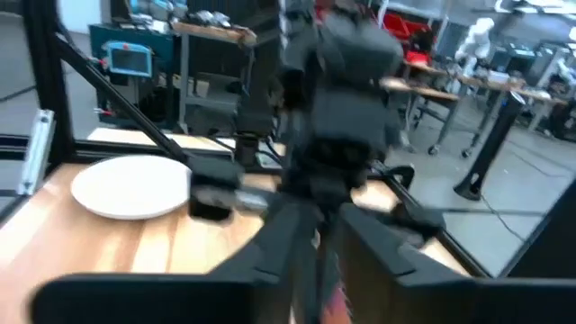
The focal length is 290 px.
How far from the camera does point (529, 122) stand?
199.42 inches

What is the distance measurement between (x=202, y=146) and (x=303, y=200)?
23.18 inches

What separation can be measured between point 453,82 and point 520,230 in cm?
186.8

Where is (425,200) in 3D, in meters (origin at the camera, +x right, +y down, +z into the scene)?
(1.173, 0.315, 2.522)

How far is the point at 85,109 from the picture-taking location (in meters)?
2.64

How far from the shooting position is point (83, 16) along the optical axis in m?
3.86

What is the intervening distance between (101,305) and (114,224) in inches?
19.28

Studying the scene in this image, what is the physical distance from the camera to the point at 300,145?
19.4cm

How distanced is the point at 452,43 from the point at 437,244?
17.261ft

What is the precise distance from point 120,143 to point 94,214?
233 mm

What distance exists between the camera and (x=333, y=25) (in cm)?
19.7

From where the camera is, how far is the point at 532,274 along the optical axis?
50.93 inches

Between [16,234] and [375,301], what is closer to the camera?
[375,301]

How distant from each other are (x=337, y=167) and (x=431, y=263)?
0.450 feet

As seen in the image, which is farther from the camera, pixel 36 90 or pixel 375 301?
pixel 36 90

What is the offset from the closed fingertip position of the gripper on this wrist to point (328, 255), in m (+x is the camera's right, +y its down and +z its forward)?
(0.012, 0.036, 0.066)

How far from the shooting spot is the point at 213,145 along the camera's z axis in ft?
2.42

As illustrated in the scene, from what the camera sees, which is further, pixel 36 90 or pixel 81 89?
pixel 81 89

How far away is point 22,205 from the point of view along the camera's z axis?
448 millimetres

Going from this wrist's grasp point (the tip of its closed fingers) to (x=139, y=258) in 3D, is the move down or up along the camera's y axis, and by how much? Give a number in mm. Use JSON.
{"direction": "down", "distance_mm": 113}

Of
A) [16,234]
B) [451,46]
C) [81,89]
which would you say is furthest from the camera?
[451,46]

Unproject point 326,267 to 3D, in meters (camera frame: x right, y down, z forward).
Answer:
(0.021, 0.061, 0.171)

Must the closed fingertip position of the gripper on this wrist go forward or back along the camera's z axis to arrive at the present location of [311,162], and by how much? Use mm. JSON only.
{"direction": "forward", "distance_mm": 88}

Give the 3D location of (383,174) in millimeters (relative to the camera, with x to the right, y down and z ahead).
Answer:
(243, 27, 756)

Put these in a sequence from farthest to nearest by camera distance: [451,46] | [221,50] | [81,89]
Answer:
1. [451,46]
2. [81,89]
3. [221,50]

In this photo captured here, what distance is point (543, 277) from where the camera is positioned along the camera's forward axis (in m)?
1.25

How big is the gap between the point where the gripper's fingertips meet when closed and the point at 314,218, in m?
0.08
